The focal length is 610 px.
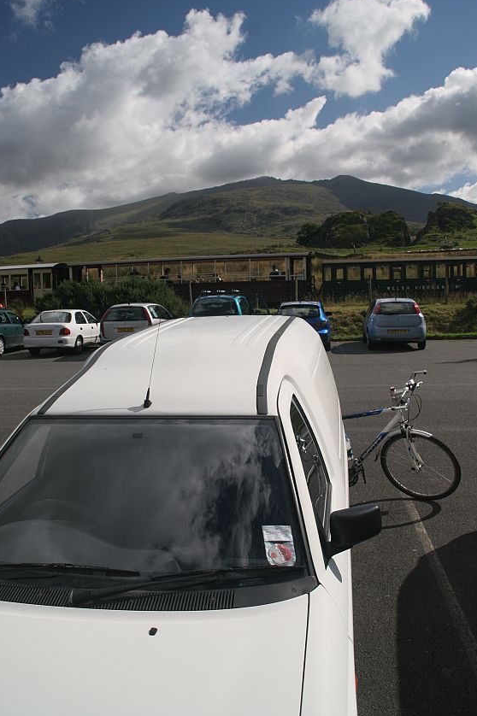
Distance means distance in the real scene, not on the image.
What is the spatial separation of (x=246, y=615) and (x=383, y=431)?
367 centimetres

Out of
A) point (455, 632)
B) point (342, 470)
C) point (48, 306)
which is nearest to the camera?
point (455, 632)

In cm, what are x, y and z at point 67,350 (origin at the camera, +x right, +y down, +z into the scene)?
(-574, -25, 2042)

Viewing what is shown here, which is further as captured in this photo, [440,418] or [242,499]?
[440,418]

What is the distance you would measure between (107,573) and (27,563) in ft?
1.13

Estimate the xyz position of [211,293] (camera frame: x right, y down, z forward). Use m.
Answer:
(-1.27, -3.06, 28.72)

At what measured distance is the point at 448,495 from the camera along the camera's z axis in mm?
5386

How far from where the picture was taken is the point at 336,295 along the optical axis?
3570 cm

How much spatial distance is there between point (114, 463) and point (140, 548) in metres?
0.46

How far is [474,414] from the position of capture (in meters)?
8.85

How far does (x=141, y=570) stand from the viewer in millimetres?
2283

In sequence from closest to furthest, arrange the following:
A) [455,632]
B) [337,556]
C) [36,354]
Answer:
[337,556]
[455,632]
[36,354]

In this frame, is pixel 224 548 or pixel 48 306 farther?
pixel 48 306

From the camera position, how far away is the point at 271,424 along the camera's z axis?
2626 millimetres

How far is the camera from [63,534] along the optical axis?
2506 mm

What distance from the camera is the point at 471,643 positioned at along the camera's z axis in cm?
330

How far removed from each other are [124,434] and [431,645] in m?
2.05

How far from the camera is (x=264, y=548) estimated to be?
7.63ft

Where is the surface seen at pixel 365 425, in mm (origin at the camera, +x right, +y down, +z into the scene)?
(1766, 933, 8442)

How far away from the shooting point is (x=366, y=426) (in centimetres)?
834

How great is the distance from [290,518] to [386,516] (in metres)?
2.99

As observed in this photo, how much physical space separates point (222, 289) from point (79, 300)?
10.9m

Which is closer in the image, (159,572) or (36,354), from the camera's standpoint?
(159,572)
